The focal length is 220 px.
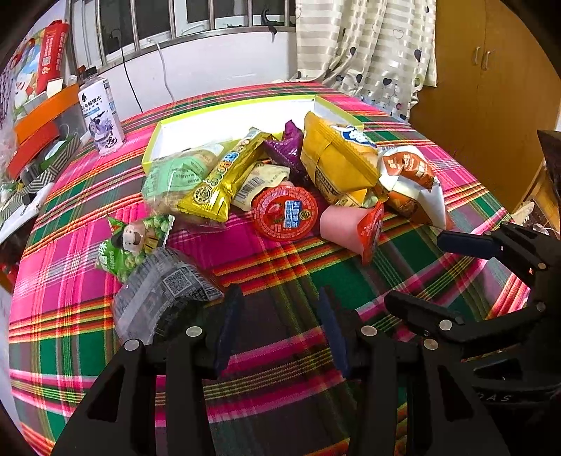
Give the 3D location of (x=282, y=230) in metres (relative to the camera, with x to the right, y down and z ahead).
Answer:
(0.003, -0.004, 0.161)

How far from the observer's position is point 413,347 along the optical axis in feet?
0.21

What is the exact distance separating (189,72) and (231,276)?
0.80 m

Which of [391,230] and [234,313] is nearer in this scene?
[234,313]

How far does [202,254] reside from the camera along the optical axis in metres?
0.16

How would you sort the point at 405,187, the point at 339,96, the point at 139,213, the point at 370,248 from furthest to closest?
the point at 339,96, the point at 139,213, the point at 405,187, the point at 370,248

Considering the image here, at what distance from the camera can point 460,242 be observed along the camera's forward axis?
127 millimetres

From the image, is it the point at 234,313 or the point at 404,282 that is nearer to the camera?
the point at 234,313

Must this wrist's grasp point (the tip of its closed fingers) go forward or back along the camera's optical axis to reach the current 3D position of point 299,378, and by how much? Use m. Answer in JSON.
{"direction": "back", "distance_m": 0.025}

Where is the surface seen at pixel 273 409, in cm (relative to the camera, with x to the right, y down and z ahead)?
(-0.3, 9.8, 9.3)

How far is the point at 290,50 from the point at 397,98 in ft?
1.78

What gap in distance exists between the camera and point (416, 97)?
728mm

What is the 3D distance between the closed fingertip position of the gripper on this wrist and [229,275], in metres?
0.04

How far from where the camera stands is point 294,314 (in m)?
0.13

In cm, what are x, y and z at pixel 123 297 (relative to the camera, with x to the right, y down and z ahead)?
(-10.8, 4.3, 11.7)

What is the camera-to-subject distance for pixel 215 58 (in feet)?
1.83

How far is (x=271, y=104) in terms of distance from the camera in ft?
1.05

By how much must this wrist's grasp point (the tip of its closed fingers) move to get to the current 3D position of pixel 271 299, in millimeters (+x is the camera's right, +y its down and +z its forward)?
(-5, 7, 8)

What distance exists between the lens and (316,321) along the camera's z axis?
0.420ft

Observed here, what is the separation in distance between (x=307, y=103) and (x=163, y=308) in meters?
0.38

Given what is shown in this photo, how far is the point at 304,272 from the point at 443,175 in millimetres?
266

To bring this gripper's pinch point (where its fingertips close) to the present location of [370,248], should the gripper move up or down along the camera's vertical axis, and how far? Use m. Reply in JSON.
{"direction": "up", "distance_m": 0.026}

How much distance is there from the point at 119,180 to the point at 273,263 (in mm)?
254

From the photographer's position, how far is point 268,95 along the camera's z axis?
0.45 m

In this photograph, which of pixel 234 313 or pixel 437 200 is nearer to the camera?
pixel 234 313

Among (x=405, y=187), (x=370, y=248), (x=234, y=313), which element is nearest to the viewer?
(x=234, y=313)

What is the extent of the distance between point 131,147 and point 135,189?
0.16m
